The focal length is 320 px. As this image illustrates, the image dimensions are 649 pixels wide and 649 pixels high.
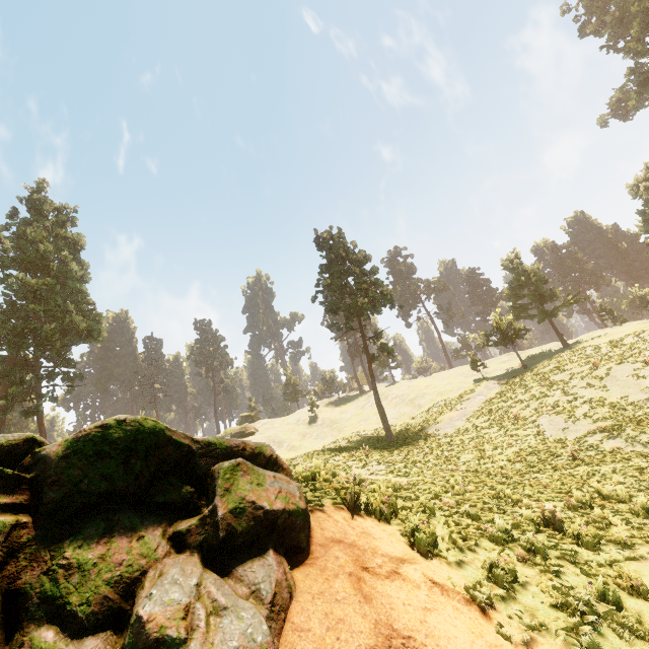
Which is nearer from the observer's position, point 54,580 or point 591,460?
point 54,580

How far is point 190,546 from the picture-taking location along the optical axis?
15.2ft

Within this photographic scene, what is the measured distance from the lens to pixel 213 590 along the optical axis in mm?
4008

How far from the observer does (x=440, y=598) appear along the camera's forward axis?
4988 mm

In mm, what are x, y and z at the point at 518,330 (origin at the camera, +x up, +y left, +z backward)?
(-648, -22572, -37719)

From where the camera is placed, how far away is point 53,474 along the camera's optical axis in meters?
4.48

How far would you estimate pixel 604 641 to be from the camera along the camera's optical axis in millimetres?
4789

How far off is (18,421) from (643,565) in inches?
3488

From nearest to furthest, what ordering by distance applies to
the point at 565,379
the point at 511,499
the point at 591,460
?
the point at 511,499 < the point at 591,460 < the point at 565,379

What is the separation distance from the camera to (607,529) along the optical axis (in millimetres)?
8398

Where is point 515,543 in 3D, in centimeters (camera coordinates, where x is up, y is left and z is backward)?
(-481, -420, -714)

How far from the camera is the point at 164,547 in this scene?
4543 millimetres

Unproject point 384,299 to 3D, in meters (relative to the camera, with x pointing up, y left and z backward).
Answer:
(2.46, -5.98, -32.19)

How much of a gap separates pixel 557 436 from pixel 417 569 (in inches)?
721

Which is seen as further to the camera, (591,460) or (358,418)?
(358,418)

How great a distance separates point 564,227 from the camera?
72188 mm

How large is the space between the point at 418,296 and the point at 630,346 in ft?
166

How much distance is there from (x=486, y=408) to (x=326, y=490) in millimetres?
25291

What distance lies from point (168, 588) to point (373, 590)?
9.41 feet

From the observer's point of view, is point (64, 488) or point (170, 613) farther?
point (64, 488)

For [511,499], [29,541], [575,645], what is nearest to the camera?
[29,541]

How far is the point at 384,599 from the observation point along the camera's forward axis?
4688 millimetres

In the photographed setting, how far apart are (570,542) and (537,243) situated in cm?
8757
